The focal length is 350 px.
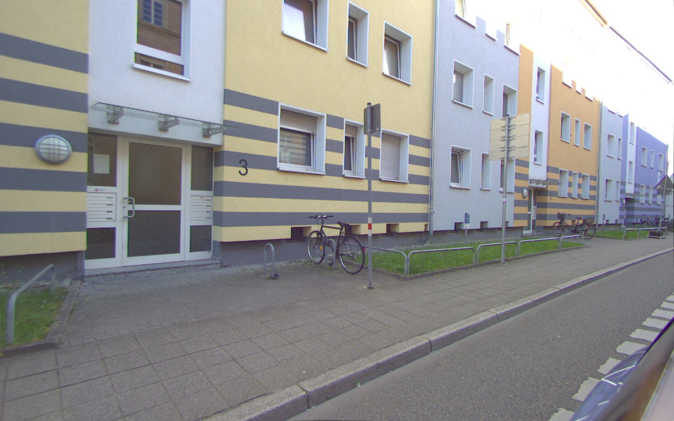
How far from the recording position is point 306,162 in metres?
8.54

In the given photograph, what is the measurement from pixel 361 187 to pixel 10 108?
6665 millimetres

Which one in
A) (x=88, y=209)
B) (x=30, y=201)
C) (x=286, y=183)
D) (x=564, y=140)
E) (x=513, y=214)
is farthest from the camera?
(x=564, y=140)

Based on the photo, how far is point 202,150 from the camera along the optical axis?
22.2ft

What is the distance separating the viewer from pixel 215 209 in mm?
6785

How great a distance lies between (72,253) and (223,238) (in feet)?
7.48

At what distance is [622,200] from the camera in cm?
2328

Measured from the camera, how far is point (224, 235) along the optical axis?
6534mm

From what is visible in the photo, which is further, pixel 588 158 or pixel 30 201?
pixel 588 158

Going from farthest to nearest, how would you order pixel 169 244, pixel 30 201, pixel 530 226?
1. pixel 530 226
2. pixel 169 244
3. pixel 30 201

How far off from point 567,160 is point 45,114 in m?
20.4

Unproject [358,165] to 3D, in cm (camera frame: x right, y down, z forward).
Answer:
(68, -104, 917)

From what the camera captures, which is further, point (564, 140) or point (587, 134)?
point (587, 134)

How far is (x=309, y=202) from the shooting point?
787 centimetres

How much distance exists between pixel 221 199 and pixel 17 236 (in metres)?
2.91

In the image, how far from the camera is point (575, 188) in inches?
750

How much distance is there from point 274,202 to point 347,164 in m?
2.87

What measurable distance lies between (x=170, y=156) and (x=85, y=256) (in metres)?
2.93

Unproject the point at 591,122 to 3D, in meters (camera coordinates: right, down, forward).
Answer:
(14.80, -4.62, 19.93)

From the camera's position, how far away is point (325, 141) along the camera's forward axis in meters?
8.11

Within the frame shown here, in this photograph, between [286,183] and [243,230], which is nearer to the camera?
[243,230]

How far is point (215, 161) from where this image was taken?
6831 mm

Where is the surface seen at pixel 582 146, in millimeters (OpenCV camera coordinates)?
(13609, -3128, 18999)
